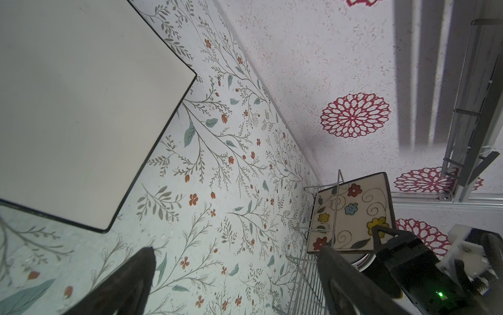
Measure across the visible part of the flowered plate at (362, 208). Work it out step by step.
Real size ≈ 20.4 cm
Opposite edges: (311, 223), (392, 209)
Apparent size = √((392 − 311)² + (223 − 209)²) = 82 px
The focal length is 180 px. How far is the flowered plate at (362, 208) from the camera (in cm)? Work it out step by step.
Depth = focal length × real size ÷ apparent size = 180 × 20.4 ÷ 82 = 44.8 cm
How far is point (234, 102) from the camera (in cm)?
36.0
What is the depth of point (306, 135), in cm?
63.6
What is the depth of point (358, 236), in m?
0.41
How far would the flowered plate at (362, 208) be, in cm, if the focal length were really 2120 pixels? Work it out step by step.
Depth = focal length × real size ÷ apparent size = 2120 × 20.4 ÷ 82 = 527.4 cm
